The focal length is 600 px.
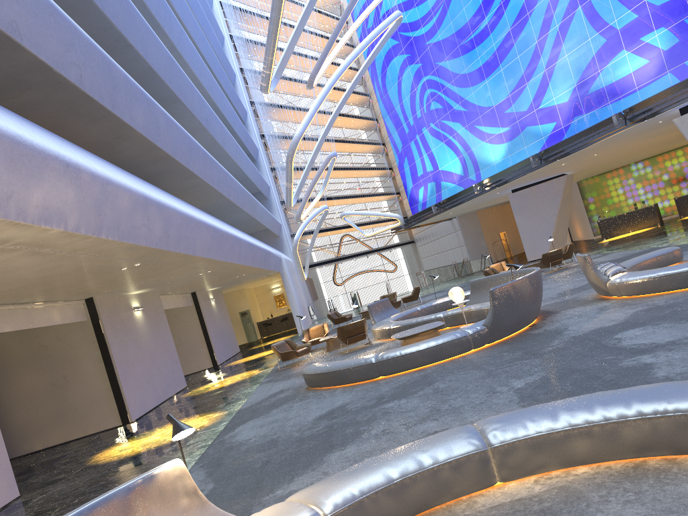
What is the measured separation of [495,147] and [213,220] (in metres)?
18.3

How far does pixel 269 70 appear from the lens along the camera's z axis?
59.6 ft

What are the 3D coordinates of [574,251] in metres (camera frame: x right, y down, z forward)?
(11.71, -1.36, 30.22)

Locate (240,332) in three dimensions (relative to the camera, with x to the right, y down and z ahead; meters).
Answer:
(-6.72, 3.56, 38.82)

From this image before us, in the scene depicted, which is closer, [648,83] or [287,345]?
[287,345]

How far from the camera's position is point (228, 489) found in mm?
6726

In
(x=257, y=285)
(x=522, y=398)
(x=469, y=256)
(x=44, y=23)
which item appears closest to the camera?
(x=522, y=398)

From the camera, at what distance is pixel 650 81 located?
20872 millimetres

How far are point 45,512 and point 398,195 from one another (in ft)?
178

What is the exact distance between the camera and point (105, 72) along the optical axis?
1016 cm

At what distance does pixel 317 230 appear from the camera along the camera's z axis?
3535 cm

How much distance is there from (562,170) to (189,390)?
2138 centimetres

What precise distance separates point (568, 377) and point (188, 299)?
2108cm

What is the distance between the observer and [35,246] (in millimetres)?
7635

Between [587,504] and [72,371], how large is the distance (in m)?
14.5

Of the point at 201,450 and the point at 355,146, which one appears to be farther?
the point at 355,146

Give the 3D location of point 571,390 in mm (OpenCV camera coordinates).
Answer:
(2496, 1226, 6535)

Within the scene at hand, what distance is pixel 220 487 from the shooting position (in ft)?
22.7

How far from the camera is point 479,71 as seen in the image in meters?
29.8

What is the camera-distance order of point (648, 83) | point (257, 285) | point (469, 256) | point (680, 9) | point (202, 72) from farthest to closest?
point (469, 256), point (257, 285), point (202, 72), point (648, 83), point (680, 9)

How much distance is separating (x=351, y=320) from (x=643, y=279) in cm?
1924

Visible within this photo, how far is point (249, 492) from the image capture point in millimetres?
6361

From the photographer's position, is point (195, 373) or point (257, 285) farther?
point (257, 285)
